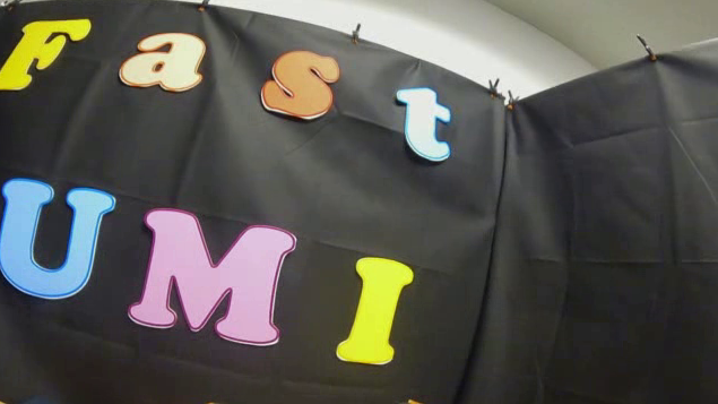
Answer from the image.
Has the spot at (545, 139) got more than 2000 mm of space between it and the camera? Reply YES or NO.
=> NO
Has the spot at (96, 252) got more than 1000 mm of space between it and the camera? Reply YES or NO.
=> NO
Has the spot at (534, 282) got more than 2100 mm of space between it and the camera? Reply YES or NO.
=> NO
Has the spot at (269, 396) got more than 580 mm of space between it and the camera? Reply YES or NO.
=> YES
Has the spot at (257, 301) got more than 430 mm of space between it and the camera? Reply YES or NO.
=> YES
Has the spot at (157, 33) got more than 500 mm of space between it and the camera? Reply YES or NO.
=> YES
